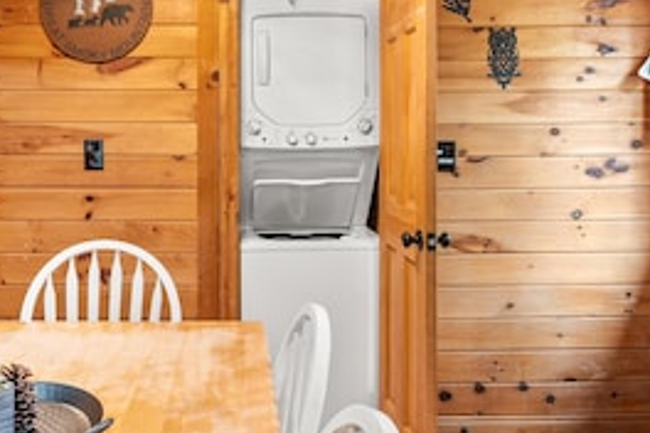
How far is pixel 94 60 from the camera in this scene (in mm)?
3079

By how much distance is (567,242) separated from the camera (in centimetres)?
342

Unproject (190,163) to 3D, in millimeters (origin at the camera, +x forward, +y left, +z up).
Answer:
(3172, 538, 214)

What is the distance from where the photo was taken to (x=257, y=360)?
6.10 ft

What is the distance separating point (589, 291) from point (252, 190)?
1434mm

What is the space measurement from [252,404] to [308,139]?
74.7 inches

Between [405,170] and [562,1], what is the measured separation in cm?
109

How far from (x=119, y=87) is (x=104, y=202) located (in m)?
0.46

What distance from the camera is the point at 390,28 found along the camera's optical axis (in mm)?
3074

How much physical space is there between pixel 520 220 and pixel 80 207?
1.77 metres

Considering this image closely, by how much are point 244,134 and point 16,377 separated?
206 cm

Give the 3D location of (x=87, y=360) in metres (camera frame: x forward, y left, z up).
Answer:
(1.84, 0.54, -0.32)

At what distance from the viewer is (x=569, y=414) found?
3487mm

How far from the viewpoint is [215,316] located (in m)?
3.26

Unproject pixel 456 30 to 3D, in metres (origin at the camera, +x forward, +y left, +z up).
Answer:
(3.27, -0.52, 0.76)

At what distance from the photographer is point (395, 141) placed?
118 inches

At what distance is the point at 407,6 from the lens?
2.78m

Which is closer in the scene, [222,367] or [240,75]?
[222,367]

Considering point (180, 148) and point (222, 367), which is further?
point (180, 148)

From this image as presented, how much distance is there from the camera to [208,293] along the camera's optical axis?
128 inches
